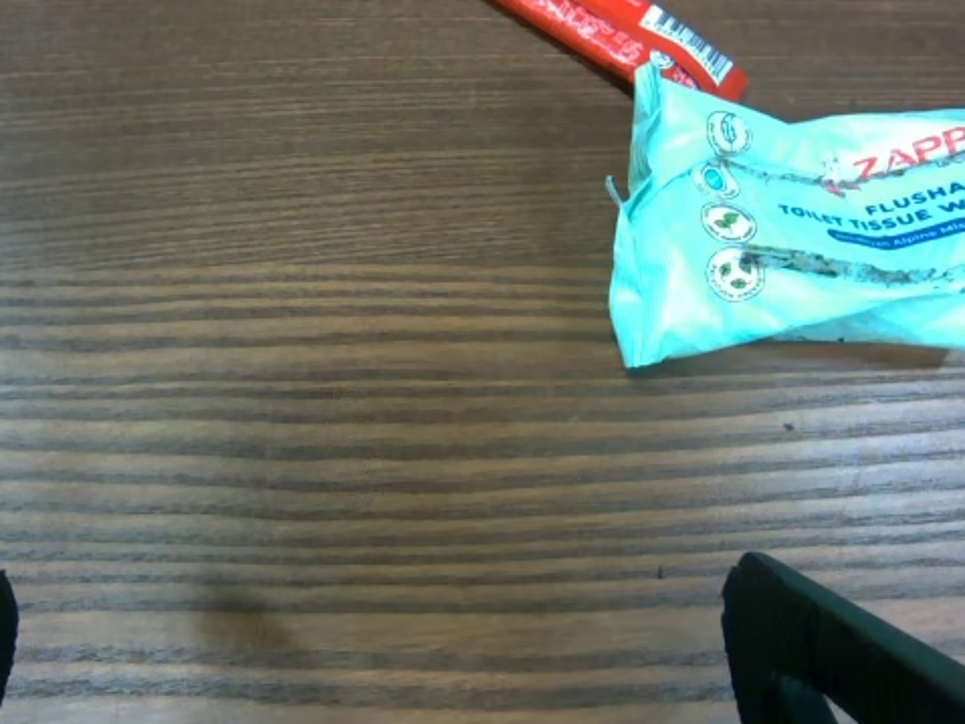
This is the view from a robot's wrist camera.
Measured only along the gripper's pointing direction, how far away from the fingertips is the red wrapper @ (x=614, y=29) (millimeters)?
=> approximately 160 mm
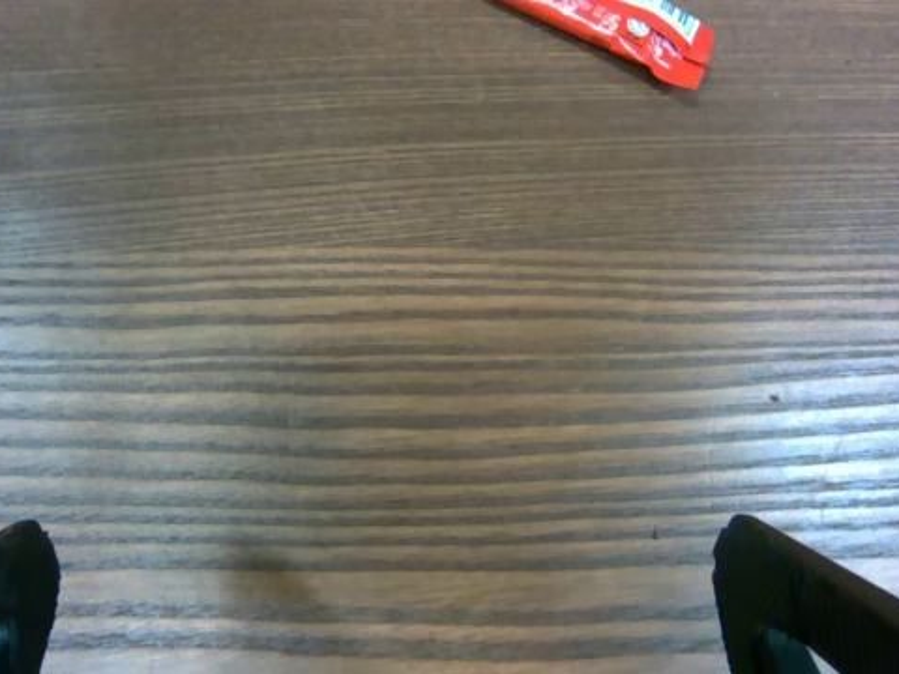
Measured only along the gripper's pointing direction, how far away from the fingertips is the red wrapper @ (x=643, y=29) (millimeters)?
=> approximately 160 mm
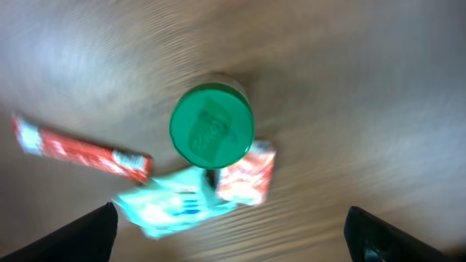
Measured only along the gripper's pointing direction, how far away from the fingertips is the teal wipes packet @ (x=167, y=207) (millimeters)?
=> approximately 143 mm
